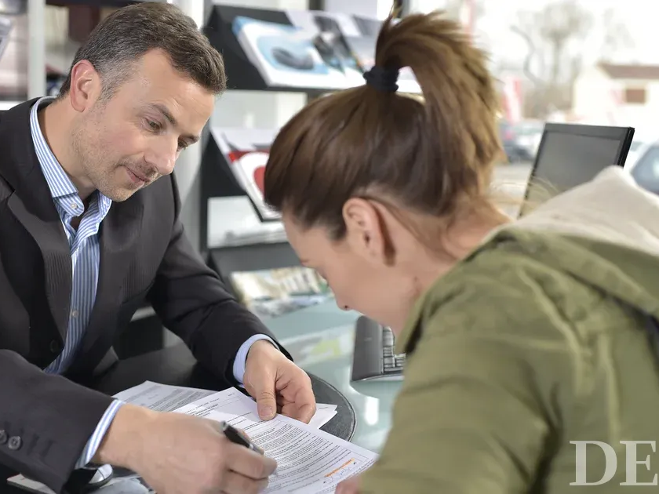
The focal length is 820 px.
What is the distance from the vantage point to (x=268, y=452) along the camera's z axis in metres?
1.09

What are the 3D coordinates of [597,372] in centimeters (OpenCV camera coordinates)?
(20, 9, 62)

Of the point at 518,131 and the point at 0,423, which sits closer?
the point at 0,423

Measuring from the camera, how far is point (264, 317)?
2214 mm

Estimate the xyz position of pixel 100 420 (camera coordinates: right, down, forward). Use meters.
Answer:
(-0.28, 0.21, 0.98)

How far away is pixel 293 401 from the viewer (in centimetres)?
127

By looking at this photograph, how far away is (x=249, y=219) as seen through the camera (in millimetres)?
2866

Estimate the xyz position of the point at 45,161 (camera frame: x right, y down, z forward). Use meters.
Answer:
(-0.50, -0.15, 1.43)

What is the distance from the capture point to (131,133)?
141cm

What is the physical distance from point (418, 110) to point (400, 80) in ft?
0.20

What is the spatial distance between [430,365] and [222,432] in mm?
409

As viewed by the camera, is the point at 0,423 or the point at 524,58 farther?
the point at 524,58

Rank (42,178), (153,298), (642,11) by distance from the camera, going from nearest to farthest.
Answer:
(42,178)
(153,298)
(642,11)

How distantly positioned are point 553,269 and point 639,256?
7 centimetres

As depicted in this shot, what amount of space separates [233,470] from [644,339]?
0.49 metres

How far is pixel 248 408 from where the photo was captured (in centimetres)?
126

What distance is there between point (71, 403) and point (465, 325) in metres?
0.56

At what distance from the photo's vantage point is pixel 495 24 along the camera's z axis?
10.1 ft

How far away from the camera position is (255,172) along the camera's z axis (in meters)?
2.39

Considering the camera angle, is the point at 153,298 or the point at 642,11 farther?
the point at 642,11

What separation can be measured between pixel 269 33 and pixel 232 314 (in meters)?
1.20

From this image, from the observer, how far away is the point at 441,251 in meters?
0.86

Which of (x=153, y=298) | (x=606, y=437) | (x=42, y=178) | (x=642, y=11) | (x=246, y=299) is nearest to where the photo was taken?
(x=606, y=437)
